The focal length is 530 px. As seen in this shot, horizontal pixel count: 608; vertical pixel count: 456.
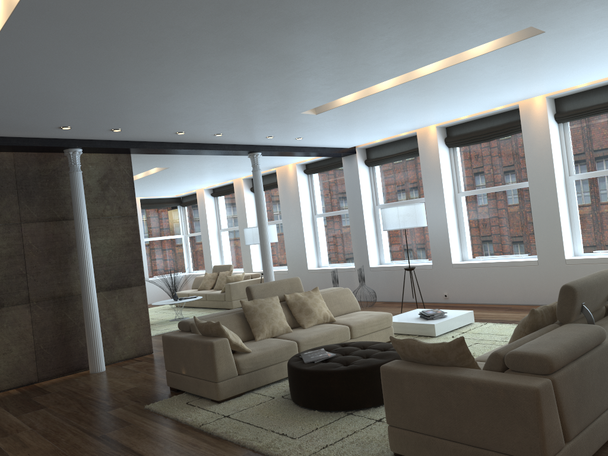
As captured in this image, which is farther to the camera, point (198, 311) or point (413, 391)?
point (198, 311)

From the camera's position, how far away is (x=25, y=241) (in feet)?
21.7

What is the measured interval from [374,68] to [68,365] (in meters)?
5.28

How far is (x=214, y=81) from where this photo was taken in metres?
4.98

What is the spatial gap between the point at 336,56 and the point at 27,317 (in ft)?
16.2

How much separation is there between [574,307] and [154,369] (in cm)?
496

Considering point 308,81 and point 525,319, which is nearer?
point 525,319

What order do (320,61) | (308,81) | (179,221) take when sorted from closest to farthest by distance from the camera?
(320,61) → (308,81) → (179,221)

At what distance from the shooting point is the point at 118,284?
7338mm

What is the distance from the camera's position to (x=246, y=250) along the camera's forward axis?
1321 cm

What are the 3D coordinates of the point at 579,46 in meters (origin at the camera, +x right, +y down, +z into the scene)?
(2.74, -1.81, 5.25)

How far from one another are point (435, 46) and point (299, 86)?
1.47 m

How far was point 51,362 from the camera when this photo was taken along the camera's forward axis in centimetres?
668

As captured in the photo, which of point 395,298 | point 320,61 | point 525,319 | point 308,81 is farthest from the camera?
point 395,298

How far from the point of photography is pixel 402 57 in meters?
4.95

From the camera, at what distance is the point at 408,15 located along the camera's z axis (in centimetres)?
395

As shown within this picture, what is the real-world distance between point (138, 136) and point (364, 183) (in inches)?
187

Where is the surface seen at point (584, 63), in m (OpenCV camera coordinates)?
(3.16, -1.85, 5.93)

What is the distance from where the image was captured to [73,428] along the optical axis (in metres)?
4.61

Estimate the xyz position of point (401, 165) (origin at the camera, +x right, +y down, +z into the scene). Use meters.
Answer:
(1.84, -1.18, 9.91)

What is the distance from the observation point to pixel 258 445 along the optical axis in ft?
12.1

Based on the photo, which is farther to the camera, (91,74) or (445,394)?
(91,74)

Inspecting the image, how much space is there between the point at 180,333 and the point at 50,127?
9.21ft
